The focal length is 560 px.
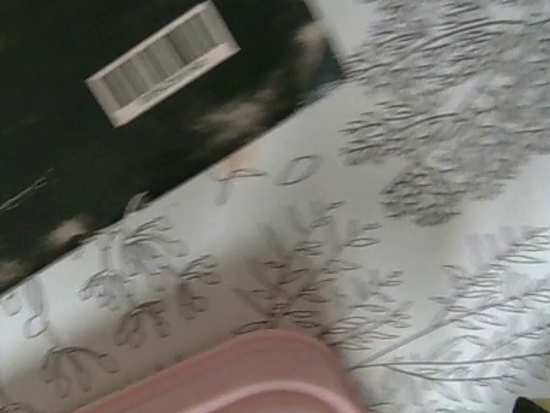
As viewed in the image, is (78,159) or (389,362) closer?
(78,159)

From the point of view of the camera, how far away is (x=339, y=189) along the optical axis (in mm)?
124

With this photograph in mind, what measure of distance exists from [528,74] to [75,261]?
4.21 inches

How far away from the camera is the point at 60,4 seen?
9.5cm

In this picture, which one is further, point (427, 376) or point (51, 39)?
point (427, 376)

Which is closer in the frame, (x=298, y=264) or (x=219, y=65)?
(x=219, y=65)

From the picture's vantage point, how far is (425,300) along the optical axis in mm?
132

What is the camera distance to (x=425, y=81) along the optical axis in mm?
120

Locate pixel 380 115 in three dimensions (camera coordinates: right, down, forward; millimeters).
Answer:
(22, -19, 121)

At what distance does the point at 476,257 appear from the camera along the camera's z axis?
13.0 cm

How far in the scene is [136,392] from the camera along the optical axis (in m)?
0.127

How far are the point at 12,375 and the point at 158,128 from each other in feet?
0.248

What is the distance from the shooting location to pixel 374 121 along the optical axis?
0.121m

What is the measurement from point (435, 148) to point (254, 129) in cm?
4.4

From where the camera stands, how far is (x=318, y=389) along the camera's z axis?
0.110m

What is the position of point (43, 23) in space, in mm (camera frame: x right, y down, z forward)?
(-41, -33, 96)

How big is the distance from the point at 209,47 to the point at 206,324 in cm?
6.4

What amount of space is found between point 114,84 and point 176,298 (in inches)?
2.07

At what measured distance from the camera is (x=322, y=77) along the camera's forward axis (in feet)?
0.331

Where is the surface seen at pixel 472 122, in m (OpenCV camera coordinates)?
(0.042, -0.018, 0.123)

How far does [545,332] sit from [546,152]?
0.043 m
